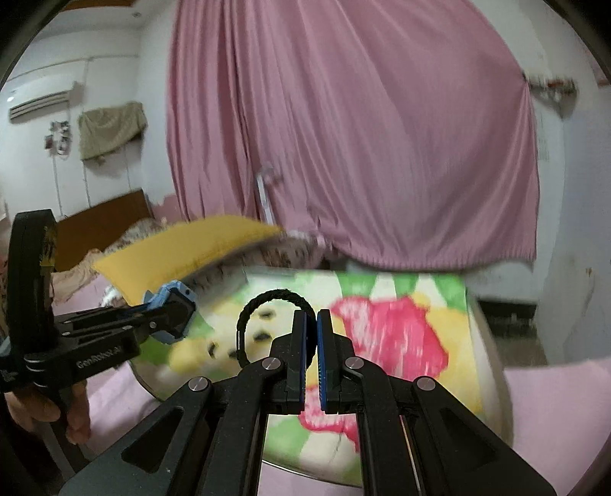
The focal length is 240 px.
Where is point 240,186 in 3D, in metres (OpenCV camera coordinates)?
(-0.446, -0.474, 1.472)

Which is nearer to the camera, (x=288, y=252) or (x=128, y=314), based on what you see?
(x=128, y=314)

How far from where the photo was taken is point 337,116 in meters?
1.016

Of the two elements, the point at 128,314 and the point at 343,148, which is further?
the point at 343,148

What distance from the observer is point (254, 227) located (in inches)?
32.91

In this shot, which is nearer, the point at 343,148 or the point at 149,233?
the point at 343,148

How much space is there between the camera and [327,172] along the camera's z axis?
46.61 inches

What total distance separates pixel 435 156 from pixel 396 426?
1.129 meters

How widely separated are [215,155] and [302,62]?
84.3cm

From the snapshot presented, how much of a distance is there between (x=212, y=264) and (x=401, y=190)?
0.908m

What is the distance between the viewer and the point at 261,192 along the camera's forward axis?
1.356 metres

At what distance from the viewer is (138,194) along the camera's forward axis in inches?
78.76

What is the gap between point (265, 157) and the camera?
1324 mm

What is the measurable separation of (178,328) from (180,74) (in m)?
1.991

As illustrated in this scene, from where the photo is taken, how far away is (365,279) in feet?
1.023

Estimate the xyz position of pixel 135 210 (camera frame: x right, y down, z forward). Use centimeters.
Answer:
(-183.3, -50.5, 197.4)

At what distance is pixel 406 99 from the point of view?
0.818 meters
